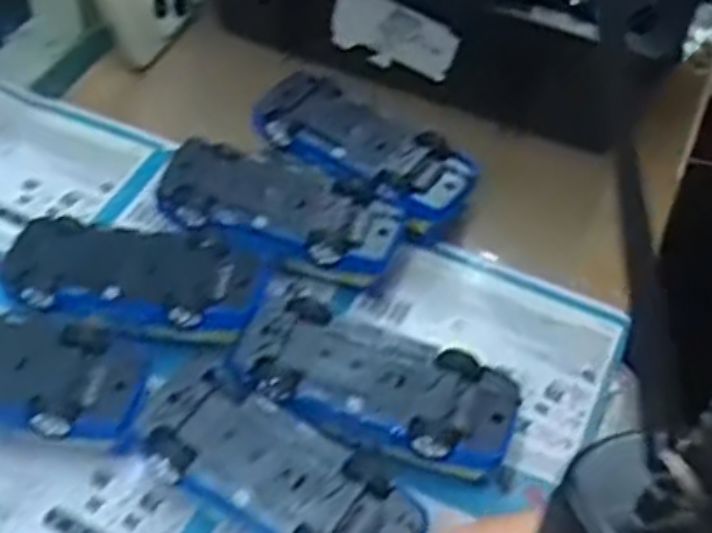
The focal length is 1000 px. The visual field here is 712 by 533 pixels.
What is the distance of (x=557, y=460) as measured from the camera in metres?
0.473

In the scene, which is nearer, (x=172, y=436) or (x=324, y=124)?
(x=172, y=436)

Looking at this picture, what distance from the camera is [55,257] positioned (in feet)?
1.609

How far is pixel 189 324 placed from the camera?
48.0cm

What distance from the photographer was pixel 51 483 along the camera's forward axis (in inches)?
17.94

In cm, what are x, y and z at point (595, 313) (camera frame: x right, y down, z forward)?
(12.8, 2.5, 53.7)

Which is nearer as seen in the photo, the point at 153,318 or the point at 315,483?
the point at 315,483

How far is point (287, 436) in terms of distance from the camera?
1.417 feet

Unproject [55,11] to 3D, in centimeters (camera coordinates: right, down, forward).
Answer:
(-20.5, -17.4, 67.6)

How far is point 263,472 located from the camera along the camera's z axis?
420mm

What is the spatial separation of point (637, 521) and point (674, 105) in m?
0.619

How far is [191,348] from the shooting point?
48.8cm

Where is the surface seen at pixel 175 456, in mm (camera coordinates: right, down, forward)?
(-76, 81, 421)

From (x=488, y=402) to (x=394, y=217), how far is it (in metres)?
0.123

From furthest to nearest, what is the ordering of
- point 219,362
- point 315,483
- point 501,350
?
point 501,350 → point 219,362 → point 315,483

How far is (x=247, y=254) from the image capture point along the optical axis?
1.655ft

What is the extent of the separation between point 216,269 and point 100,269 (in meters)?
0.056

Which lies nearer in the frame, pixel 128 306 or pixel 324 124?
pixel 128 306

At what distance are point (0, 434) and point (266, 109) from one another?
0.238 m

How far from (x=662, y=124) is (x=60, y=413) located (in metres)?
0.519

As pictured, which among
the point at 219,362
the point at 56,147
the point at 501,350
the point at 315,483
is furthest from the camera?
the point at 56,147

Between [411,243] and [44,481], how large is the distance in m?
0.232

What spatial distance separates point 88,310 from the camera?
1.585 ft
